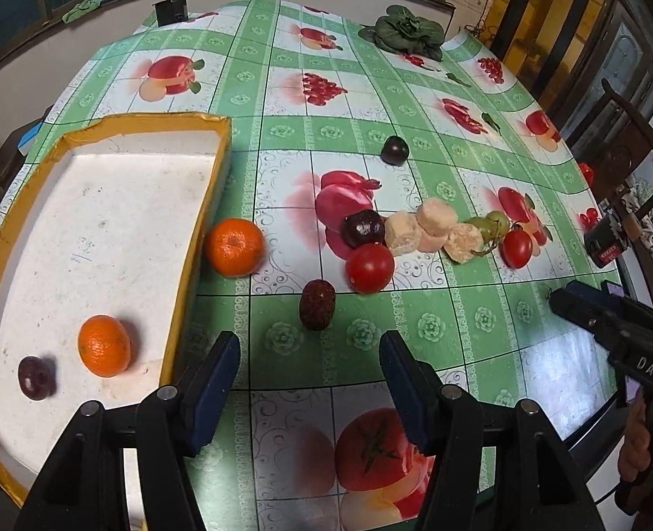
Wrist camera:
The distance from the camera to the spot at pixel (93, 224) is 16.6 cm.
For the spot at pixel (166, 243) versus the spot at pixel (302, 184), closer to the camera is the spot at pixel (166, 243).
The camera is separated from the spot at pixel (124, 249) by 16.5 cm.
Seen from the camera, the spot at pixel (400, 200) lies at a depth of 23.1 cm.
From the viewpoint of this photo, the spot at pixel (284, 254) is 18.9 cm away.
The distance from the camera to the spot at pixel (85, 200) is 17.2 cm.
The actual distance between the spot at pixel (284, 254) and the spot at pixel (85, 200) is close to 18.2 cm.
